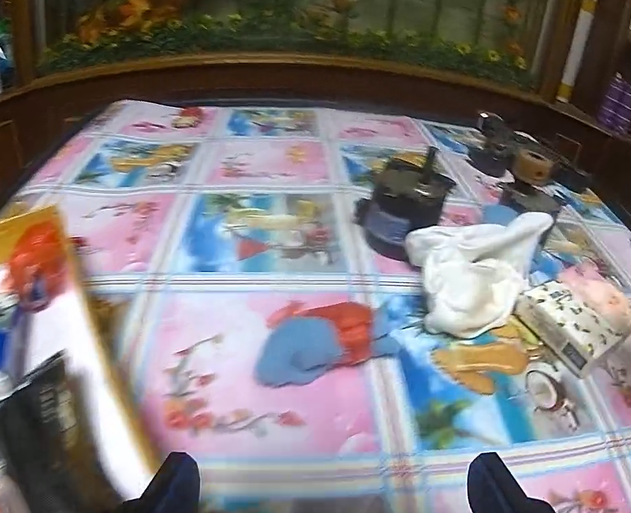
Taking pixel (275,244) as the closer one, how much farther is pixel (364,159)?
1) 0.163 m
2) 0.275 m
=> 1) 0.163 m
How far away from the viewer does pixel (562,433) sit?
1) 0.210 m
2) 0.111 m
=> 1) 0.210 m
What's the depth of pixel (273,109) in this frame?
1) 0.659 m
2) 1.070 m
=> 1) 0.659 m
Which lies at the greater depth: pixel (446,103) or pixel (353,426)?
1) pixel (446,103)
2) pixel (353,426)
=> 1) pixel (446,103)
